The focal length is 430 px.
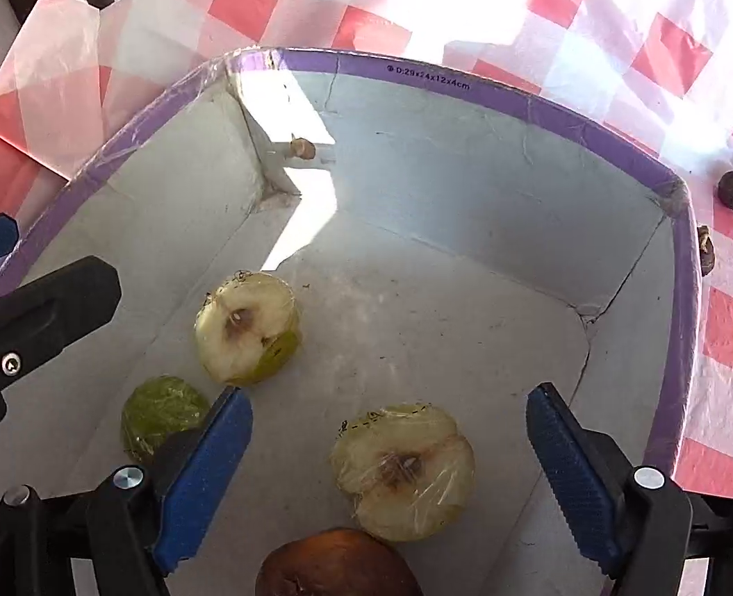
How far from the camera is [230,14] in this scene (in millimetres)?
228

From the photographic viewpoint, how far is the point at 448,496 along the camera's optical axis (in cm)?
16.4

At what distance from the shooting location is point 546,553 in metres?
0.130

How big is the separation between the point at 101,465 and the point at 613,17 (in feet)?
1.539

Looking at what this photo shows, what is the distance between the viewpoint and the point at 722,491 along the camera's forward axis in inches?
6.27

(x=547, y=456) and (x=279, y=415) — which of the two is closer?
(x=547, y=456)

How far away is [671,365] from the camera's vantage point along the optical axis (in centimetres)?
10.0

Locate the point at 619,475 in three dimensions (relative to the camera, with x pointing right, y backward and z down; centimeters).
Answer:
(5.1, -7.1, 3.7)

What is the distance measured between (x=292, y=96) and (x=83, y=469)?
26.2 cm

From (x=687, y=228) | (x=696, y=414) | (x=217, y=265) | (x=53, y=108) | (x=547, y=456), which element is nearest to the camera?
(x=547, y=456)

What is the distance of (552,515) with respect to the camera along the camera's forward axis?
0.486 ft

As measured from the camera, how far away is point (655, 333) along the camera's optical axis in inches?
4.71

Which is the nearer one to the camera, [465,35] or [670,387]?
[670,387]

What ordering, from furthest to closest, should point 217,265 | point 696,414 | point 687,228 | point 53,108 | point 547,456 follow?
point 217,265 > point 696,414 > point 53,108 > point 687,228 > point 547,456

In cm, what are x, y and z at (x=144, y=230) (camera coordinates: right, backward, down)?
(-12.6, -21.8, -3.7)

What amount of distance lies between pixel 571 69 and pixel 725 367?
0.806 ft

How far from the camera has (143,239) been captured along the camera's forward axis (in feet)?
0.718

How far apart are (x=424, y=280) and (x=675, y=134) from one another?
0.253m

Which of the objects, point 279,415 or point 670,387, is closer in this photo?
point 670,387

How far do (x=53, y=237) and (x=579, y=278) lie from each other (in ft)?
0.881

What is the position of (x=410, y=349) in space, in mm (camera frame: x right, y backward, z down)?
(24, -230, 28)

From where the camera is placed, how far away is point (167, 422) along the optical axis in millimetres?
196

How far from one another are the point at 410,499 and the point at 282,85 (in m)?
0.214
